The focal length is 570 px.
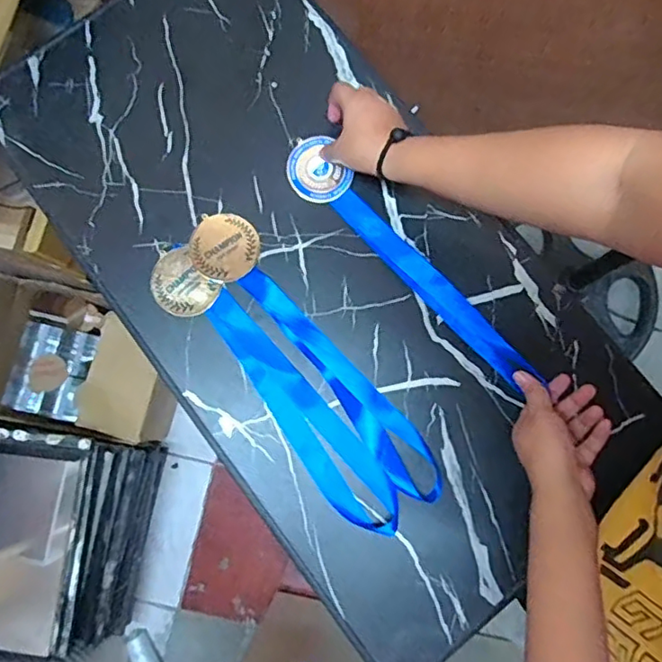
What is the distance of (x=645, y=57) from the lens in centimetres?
81.4

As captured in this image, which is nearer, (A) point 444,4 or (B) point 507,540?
(B) point 507,540

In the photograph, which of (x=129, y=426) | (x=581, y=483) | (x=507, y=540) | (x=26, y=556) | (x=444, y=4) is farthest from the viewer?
(x=26, y=556)

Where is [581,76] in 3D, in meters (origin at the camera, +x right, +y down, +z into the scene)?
(0.402, -0.407, 0.873)

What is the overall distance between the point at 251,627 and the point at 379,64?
1171 mm

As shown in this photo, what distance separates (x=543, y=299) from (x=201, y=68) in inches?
18.61

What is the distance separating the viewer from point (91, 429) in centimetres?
113.5

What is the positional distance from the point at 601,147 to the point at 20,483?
148.8 centimetres

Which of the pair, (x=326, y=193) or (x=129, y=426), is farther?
(x=129, y=426)

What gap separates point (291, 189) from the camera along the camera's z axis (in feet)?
2.077

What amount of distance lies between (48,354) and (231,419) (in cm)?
79.2

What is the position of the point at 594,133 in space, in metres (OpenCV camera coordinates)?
(0.187, -0.140, 0.388)

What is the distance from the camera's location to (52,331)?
4.076 ft

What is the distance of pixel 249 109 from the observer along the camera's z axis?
64.7 centimetres

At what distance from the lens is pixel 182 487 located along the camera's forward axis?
1.339m

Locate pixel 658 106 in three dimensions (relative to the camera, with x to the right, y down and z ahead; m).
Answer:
(0.554, -0.379, 0.920)

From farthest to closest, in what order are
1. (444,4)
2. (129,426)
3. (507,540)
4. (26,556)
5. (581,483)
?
(26,556) → (129,426) → (444,4) → (507,540) → (581,483)

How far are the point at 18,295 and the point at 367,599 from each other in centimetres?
98.8

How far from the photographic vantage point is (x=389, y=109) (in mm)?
566

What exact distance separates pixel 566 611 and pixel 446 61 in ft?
2.578

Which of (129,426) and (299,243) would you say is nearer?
(299,243)

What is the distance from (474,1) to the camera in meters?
0.755

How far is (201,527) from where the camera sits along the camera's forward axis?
1.356 metres
